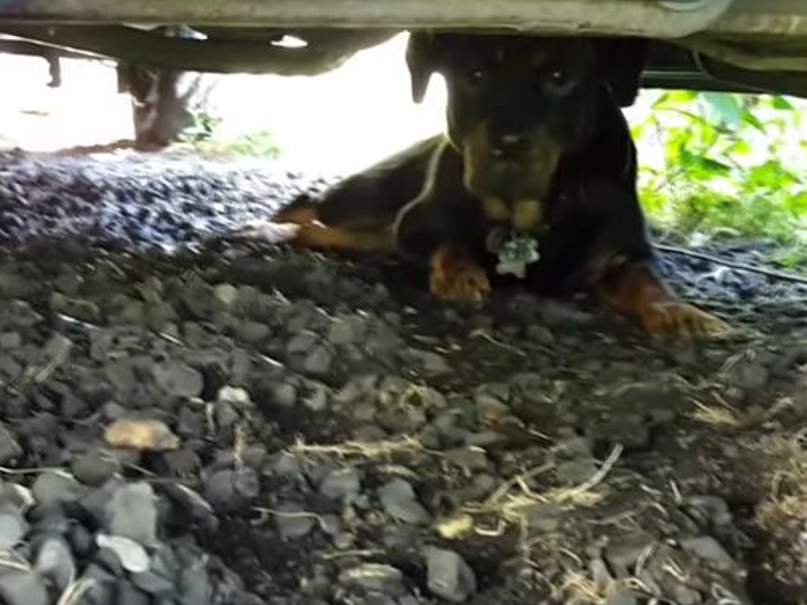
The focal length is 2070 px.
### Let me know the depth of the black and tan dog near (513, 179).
2.63 m

